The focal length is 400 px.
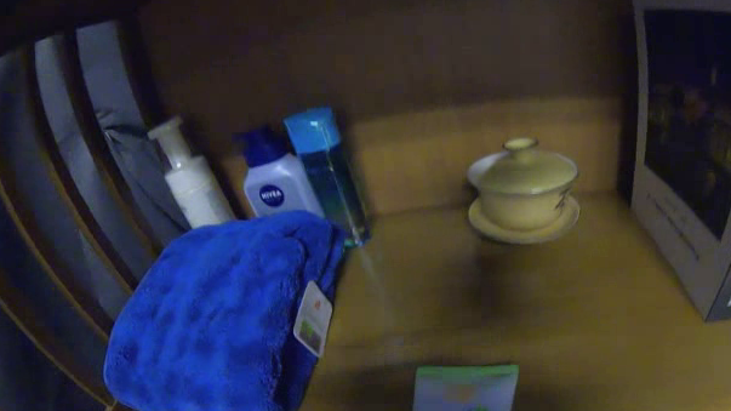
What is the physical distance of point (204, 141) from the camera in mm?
430

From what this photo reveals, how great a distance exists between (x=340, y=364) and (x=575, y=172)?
0.25m

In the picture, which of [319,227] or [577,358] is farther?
[319,227]

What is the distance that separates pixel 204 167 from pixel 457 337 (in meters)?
0.32

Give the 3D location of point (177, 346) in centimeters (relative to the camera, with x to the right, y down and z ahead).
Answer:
(-13.9, 10.0, 24.4)

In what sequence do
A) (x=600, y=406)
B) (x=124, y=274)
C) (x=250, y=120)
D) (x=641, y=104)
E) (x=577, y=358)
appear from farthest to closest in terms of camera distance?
(x=250, y=120) → (x=124, y=274) → (x=641, y=104) → (x=577, y=358) → (x=600, y=406)

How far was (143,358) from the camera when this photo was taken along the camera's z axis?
0.812 ft

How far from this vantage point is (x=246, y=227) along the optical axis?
13.82 inches

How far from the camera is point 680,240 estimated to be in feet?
0.76

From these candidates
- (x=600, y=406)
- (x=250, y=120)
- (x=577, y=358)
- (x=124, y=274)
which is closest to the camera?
(x=600, y=406)

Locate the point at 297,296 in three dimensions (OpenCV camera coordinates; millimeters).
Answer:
(-49, 70, 271)

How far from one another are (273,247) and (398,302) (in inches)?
4.33

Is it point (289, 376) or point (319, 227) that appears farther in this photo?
point (319, 227)

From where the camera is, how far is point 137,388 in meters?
0.24

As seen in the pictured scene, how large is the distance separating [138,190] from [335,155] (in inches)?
8.14

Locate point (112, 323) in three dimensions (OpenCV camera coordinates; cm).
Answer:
(-23.5, 9.4, 29.1)

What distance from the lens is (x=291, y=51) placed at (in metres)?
0.37

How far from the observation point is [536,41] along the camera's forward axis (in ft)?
1.05

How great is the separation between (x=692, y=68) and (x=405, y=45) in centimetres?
24.2

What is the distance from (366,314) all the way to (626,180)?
12.53 inches

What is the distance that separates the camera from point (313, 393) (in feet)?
0.79

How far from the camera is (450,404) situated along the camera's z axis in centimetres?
19.8

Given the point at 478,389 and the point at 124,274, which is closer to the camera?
the point at 478,389
